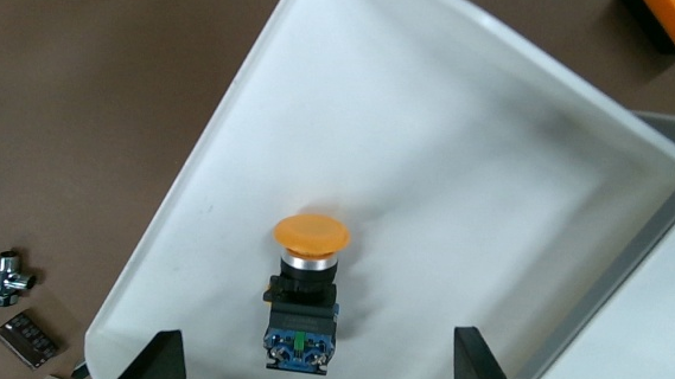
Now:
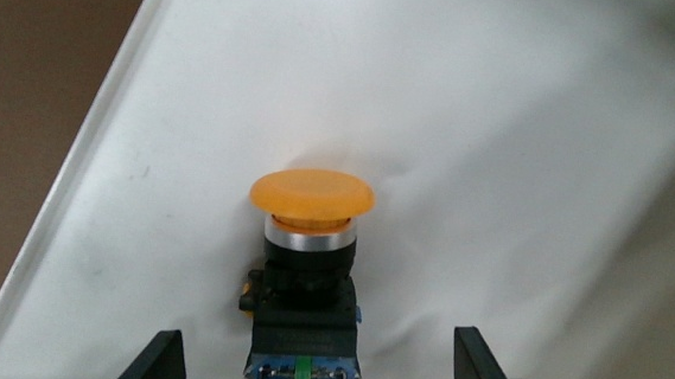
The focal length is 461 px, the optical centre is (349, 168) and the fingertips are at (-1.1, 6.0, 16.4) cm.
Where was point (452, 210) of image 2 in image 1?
[405, 244]
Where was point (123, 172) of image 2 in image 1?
[196, 208]
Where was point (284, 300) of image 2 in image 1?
[290, 296]
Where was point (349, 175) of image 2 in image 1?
[336, 221]
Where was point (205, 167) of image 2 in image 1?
[247, 208]
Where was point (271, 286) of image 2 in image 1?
[282, 287]
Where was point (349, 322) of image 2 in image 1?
[329, 314]
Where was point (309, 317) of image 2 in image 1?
[305, 308]
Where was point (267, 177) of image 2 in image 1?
[285, 220]
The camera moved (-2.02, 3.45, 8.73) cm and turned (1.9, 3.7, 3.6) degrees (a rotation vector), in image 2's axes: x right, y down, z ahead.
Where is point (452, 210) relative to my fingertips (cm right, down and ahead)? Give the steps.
Same point in image 1: (405, 244)
Lens distortion: small
Corrected for the turn = (405, 244) rotated by (-1.9, -3.7, -3.6) degrees = (380, 257)
Disparity in x = 380 − 452 = -72 px
Pixels from centre = 380 − 349 = 31 px
Depth = (focal length × move right − pixels from centre × move ahead) ÷ disparity = (461 × (-2.02) − 31 × 8.73) ÷ (-72) = (-931.22 − 270.63) ÷ (-72) = -1201.85 ÷ (-72) = 16.7 cm
Right of the camera = (x − centre x) × depth ÷ focal length = (452 − 349) × 16.7 ÷ 461 = 3.7 cm
Down from the camera = (y − centre y) × depth ÷ focal length = (210 − 168) × 16.7 ÷ 461 = 1.5 cm
From the fingertips = (right, down, depth) − fingertips = (3.7, 1.5, 16.7) − (-1.1, 6.0, 16.4) = (4.8, -4.5, 0.3) cm
If I closed now, would that point be between the fingertips? no
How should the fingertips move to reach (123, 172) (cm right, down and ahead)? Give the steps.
Same point in image 1: (196, 208)
Lens distortion: small
Corrected for the turn = (196, 208) rotated by (-1.9, -3.7, -3.6) degrees = (165, 235)
Disparity in y = 235 − 172 = 63 px
Pixels from centre = 235 − 168 = 67 px
Depth = (focal length × move down − pixels from centre × move ahead) ÷ disparity = (461 × 3.45 − 67 × 8.73) ÷ 63 = (1590.45 − 584.91) ÷ 63 = 1005.54 ÷ 63 = 16.0 cm
Right of the camera = (x − centre x) × depth ÷ focal length = (123 − 349) × 16.0 ÷ 461 = -7.8 cm
Down from the camera = (y − centre y) × depth ÷ focal length = (172 − 168) × 16.0 ÷ 461 = 0.1 cm
From the fingertips = (right, down, depth) − fingertips = (-7.8, 0.1, 16.0) − (-1.1, 6.0, 16.4) = (-6.7, -5.9, -0.4) cm
If I closed now, would that point be between the fingertips? no
